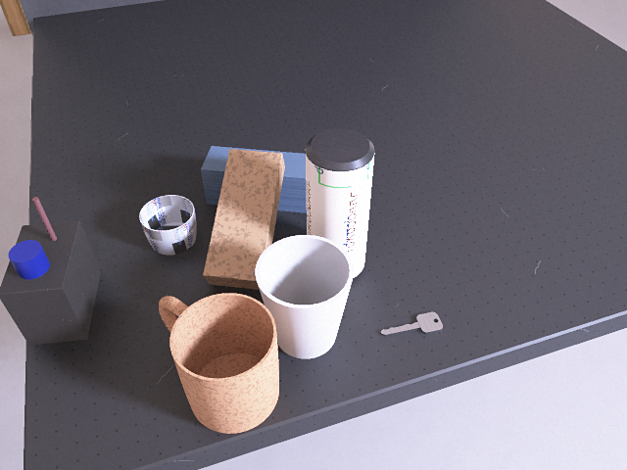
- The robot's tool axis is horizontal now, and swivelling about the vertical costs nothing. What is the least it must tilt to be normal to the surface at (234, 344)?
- 2 deg
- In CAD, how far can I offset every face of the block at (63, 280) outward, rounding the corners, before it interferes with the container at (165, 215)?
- 4.8 centimeters
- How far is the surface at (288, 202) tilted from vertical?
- 0 deg
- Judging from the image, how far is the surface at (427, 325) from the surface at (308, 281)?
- 10.6 centimeters
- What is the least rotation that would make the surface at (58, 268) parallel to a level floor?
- 0 deg
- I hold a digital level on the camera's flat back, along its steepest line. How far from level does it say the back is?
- 45 deg
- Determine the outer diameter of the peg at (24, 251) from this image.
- 2.3 centimeters
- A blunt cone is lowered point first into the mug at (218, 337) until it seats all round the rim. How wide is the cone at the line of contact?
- 6.7 centimeters
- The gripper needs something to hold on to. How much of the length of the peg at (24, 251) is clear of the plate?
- 1.9 centimeters
